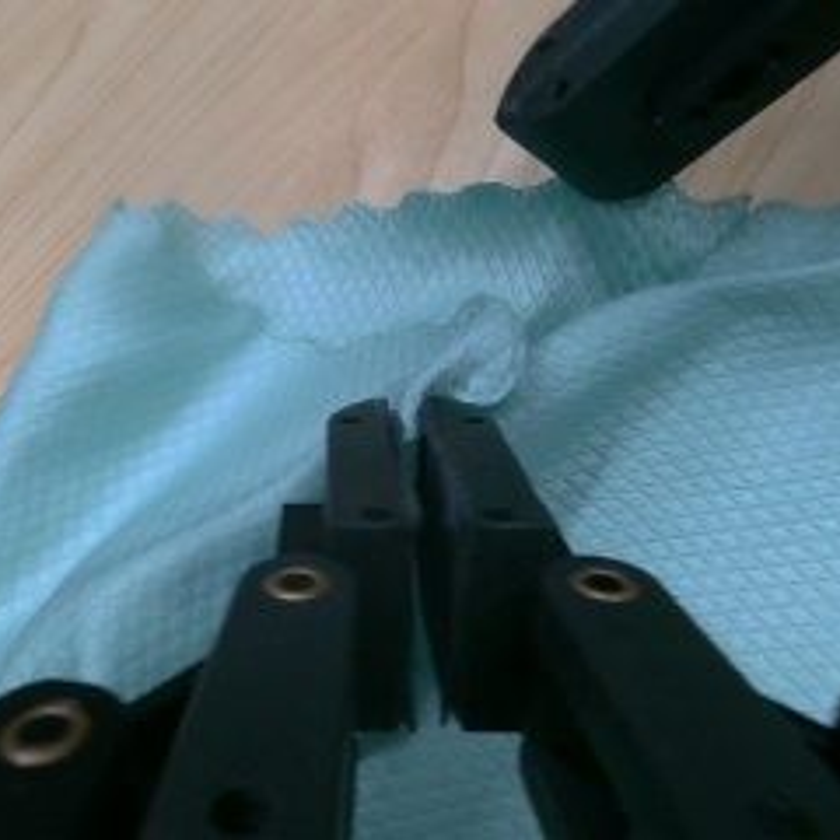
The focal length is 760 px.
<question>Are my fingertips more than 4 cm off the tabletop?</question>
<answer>nope</answer>
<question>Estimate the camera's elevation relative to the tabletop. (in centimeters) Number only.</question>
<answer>12.7</answer>
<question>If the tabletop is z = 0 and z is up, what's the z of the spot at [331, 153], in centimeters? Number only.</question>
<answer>0.0</answer>
